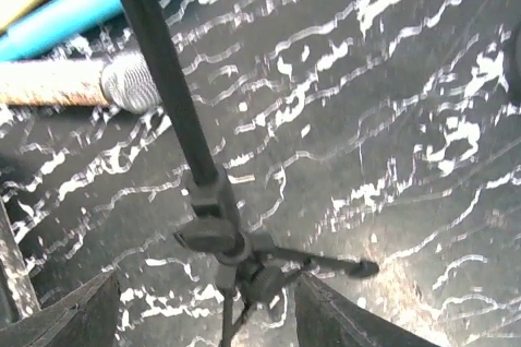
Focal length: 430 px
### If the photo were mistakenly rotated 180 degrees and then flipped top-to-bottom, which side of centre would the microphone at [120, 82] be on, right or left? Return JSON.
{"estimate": "right"}

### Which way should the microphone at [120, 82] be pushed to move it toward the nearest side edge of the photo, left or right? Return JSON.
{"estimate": "left"}

